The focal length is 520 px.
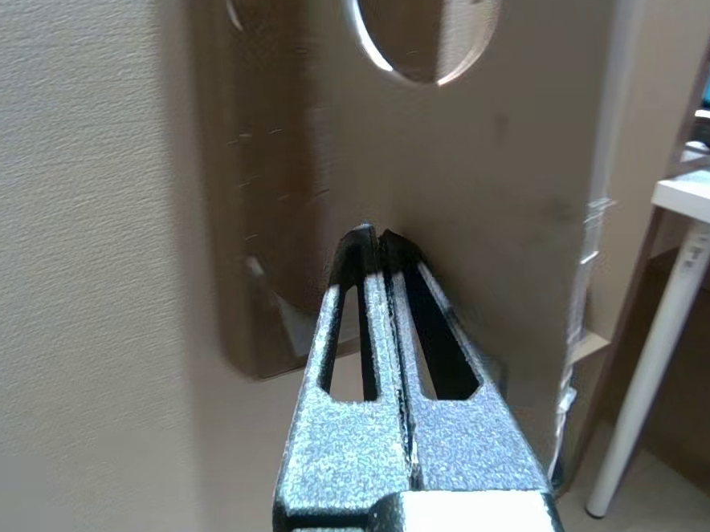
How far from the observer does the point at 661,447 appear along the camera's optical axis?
1.21m

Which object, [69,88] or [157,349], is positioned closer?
[69,88]

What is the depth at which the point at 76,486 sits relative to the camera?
0.17 metres

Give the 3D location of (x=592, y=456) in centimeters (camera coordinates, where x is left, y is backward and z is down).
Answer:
(-51.8, -115.4, 41.9)

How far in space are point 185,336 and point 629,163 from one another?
79.2 centimetres

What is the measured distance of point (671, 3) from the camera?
0.69 meters

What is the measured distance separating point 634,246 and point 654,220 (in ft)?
0.16

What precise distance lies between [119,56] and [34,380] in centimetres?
9.9

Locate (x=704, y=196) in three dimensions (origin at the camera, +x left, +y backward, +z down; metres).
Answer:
(-0.466, -0.710, -0.092)

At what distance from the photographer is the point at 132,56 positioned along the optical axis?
5.11 inches

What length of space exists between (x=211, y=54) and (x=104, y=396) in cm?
11.3

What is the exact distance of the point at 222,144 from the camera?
0.14 m

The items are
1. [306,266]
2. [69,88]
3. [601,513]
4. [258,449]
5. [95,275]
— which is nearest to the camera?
[69,88]

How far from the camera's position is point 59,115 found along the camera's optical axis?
12.8 cm

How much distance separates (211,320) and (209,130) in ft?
0.21

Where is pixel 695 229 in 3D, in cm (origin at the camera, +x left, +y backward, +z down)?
(-48.5, -75.9, -5.2)

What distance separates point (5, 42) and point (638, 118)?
2.715 ft

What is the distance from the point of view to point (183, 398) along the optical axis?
0.18m

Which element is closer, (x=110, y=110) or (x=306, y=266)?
(x=110, y=110)

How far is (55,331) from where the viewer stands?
0.489ft

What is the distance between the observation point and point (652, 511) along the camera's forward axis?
1.07m

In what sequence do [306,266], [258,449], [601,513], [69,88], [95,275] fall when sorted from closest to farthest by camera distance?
[69,88], [95,275], [306,266], [258,449], [601,513]
